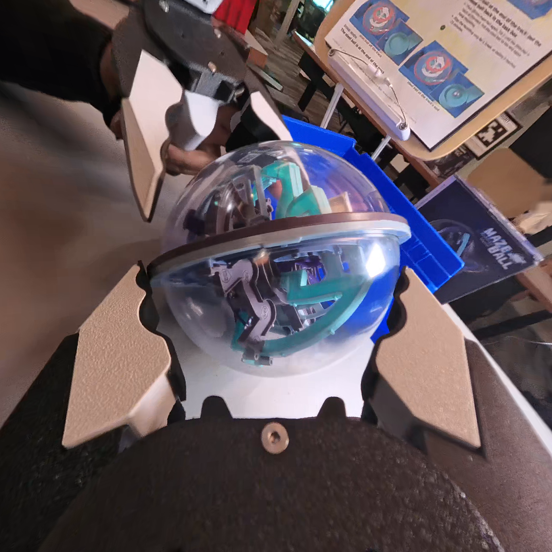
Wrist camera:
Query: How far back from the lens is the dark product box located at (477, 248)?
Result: 14.0 inches, roughly.
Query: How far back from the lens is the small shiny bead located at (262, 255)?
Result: 3.9 inches, roughly.
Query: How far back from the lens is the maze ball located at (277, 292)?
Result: 4.2 inches, roughly.
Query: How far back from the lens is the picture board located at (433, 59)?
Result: 14.2 inches, roughly.
